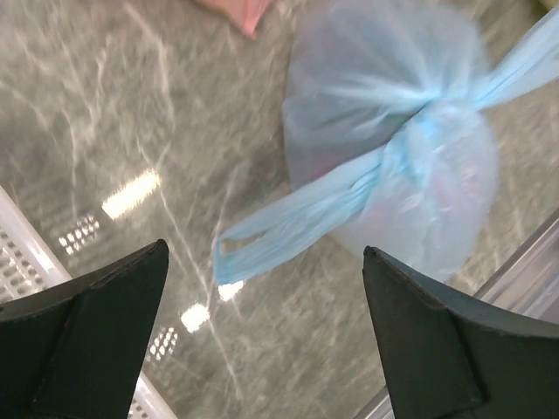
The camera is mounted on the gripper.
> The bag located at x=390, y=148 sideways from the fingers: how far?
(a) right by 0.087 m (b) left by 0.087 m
(a) right by 0.087 m
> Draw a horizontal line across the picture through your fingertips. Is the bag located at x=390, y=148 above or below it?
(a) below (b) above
(b) above
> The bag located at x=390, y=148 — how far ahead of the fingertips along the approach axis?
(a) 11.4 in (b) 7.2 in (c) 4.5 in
(c) 4.5 in
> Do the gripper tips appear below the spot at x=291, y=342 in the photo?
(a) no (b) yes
(a) no
